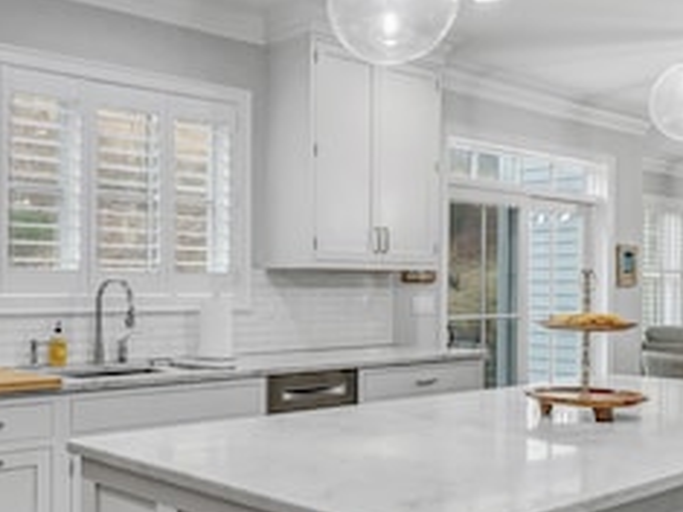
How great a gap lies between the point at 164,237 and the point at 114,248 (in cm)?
28

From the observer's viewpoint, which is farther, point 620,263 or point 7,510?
point 620,263

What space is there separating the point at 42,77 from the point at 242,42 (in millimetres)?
1171

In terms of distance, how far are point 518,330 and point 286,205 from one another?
2.36m

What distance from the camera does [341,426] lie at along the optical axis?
235cm

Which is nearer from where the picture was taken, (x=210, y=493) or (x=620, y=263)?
(x=210, y=493)

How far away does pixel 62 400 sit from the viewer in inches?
131

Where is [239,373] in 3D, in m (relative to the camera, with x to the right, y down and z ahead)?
(-0.42, 0.48, 3.89)

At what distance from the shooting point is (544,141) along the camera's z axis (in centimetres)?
668

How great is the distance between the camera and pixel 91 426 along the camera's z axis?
3395mm

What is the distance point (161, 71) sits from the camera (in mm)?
4428

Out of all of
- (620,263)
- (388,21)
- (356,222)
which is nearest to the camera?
(388,21)

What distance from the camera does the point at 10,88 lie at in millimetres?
3845

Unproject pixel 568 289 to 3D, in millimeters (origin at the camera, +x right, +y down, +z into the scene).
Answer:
(1530, 250, 6946)

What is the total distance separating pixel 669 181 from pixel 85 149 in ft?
24.1

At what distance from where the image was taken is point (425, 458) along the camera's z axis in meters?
1.98

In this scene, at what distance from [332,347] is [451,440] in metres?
3.01

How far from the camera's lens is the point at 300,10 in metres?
4.68

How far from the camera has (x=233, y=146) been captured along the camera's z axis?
473cm

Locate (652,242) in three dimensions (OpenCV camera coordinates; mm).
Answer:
(2914, -92, 9753)

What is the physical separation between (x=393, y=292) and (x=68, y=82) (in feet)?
7.52

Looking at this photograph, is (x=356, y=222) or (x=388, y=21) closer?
(x=388, y=21)

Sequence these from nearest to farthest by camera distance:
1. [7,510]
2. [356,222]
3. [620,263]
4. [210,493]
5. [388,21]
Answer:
[210,493], [388,21], [7,510], [356,222], [620,263]
